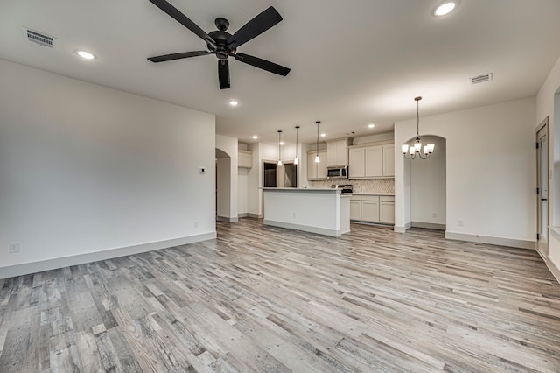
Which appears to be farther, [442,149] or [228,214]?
[228,214]

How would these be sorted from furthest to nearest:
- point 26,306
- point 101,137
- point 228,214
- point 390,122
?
point 228,214 → point 390,122 → point 101,137 → point 26,306

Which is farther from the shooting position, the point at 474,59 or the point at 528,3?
the point at 474,59

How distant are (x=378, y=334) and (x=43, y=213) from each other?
14.3 ft

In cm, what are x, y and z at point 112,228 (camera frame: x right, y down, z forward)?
(-273, 68, 371)

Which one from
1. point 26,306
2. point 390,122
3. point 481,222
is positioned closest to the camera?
point 26,306

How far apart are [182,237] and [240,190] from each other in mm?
3865

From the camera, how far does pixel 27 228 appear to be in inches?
120

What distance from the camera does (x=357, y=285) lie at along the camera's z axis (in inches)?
105

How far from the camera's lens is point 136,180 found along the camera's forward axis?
3969 millimetres

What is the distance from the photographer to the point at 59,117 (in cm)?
329

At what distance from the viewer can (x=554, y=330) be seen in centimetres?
183

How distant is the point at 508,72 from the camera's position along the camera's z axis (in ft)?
10.3

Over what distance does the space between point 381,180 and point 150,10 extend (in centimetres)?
673

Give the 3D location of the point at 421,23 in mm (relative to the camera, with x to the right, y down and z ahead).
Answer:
(1363, -1574, 2197)

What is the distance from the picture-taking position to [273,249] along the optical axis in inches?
165

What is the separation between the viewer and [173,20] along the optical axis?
7.16ft

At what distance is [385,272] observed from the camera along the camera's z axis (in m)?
3.04

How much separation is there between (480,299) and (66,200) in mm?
5346

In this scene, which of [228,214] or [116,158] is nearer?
[116,158]

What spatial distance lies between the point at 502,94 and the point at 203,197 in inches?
231

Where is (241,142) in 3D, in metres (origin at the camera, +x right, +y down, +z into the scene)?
(-1.38, -1.60, 8.23)

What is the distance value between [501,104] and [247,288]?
221 inches
